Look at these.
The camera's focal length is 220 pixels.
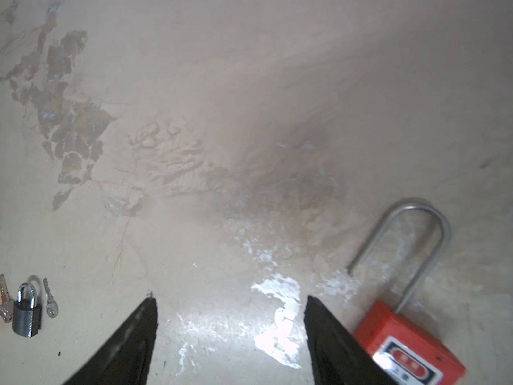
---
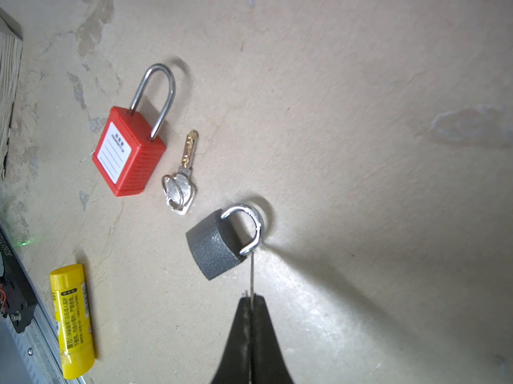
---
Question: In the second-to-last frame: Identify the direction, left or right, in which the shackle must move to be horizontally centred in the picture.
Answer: left

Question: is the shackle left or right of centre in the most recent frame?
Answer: left

